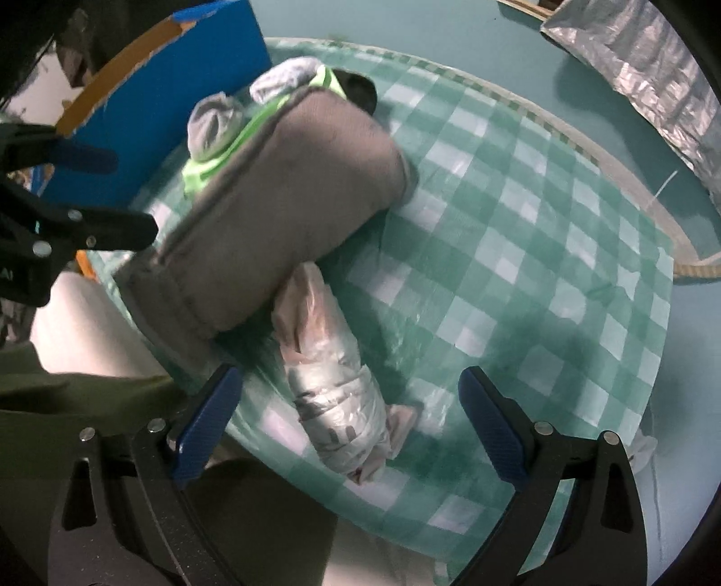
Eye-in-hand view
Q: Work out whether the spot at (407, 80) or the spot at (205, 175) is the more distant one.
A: It's the spot at (407, 80).
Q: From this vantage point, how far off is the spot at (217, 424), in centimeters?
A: Roughly 8.3 cm.
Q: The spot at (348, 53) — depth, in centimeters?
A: The spot at (348, 53) sits about 24.9 cm away.
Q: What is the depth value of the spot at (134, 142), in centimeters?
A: 18.2 cm from the camera.
